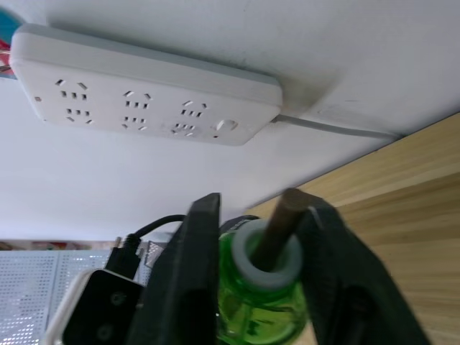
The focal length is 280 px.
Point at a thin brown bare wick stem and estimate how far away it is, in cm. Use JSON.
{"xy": [277, 229], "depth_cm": 7.4}
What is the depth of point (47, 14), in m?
0.155
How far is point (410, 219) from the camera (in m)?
0.285
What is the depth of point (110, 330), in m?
0.151
